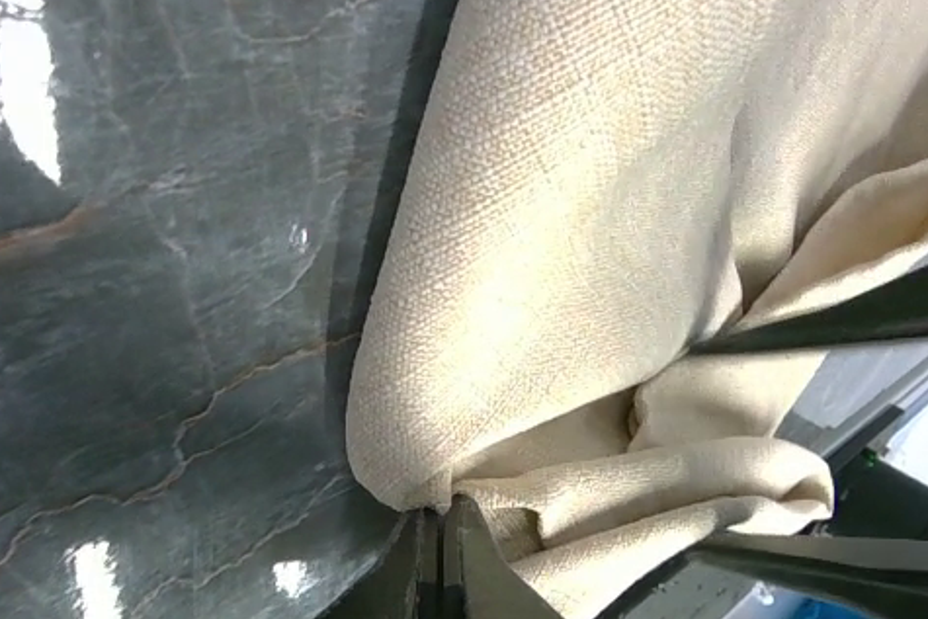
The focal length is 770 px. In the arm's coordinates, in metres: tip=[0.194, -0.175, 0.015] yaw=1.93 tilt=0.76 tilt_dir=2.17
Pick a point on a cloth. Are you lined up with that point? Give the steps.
Cloth: at (680, 143)
Where the gripper would land if lowered vertically: (402, 482)
Error right in the picture ≈ 0.056 m
Error up in the picture ≈ 0.059 m
Picture right, in the arm's axes = (cos(yaw), sin(yaw)) = (cos(1.93), sin(1.93)) = (-0.352, 0.936)
Picture up, in the arm's axes = (-sin(yaw), cos(yaw)) = (-0.936, -0.352)
Move = error right · picture right + error up · picture up = 0.056 · (-0.352, 0.936) + 0.059 · (-0.936, -0.352) = (-0.075, 0.032) m
Goal = tip + move = (0.194, -0.175) + (-0.075, 0.032) = (0.119, -0.143) m
Length of the move = √((-0.075)² + 0.032²) = 0.082 m
Lined up (within 0.02 m)? 0.082 ≥ 0.02, so no
